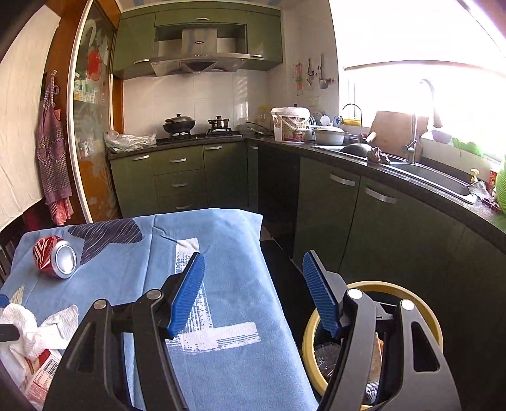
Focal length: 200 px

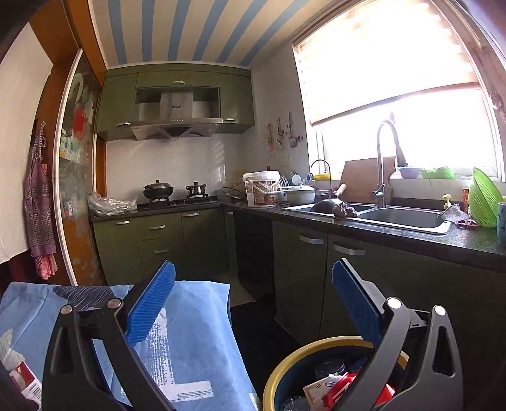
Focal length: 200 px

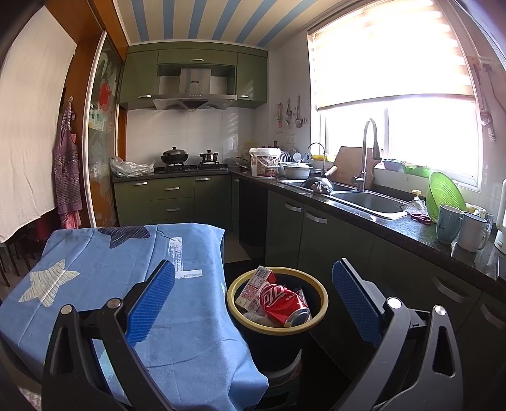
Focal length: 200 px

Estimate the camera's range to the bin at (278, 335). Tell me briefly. 30 centimetres or so.
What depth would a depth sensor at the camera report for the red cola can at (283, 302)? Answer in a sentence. It's about 38 centimetres away.
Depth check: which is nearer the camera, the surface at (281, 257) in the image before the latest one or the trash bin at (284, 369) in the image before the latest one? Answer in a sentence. The trash bin at (284, 369) in the image before the latest one sits closer.
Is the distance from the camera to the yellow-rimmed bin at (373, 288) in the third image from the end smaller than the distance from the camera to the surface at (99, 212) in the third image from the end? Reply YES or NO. YES
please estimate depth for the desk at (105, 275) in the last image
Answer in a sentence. The depth is 35 centimetres.
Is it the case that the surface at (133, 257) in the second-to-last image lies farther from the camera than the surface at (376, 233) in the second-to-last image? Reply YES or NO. YES
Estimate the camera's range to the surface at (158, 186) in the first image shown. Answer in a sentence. The depth is 161 centimetres.
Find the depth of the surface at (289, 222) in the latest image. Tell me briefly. Roughly 102 centimetres from the viewpoint.
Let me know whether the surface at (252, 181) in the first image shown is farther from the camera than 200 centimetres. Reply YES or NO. NO
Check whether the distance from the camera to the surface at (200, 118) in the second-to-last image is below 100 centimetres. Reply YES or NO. NO
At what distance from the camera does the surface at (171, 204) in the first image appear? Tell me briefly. Somewhere near 172 centimetres.
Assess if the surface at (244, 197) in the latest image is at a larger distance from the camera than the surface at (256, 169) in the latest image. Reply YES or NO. YES
